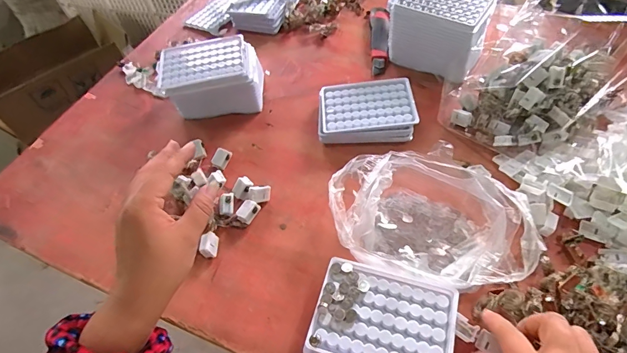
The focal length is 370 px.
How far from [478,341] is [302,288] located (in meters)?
0.186

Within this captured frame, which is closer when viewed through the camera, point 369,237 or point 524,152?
point 369,237

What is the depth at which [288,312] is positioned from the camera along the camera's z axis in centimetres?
39.7

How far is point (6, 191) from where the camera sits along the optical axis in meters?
0.514

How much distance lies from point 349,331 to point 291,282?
0.095m

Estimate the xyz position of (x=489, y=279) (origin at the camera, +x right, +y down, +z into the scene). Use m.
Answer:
(0.173, 0.101, 0.361)

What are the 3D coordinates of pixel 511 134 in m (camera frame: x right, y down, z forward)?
(0.268, -0.057, 0.496)

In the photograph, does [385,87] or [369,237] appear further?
[385,87]

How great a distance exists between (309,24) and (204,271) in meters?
0.498

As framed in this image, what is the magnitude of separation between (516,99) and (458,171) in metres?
0.138

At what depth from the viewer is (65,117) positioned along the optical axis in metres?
0.599

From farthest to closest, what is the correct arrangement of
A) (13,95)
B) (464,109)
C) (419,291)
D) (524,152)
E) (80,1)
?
(80,1) → (13,95) → (464,109) → (524,152) → (419,291)

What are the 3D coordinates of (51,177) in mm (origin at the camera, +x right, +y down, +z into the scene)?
(-374, 1, 525)

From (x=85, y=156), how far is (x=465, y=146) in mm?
551

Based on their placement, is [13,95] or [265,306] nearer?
[265,306]

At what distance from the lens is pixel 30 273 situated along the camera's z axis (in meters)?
1.013

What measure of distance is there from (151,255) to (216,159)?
0.231 metres

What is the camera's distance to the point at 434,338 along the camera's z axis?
0.340 m

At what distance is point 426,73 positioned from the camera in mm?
587

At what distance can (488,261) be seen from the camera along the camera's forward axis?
1.228 feet

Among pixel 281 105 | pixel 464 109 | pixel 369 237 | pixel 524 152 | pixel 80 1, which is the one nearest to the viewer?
pixel 369 237

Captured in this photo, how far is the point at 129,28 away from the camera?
50.13 inches

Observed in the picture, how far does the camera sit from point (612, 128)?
477mm
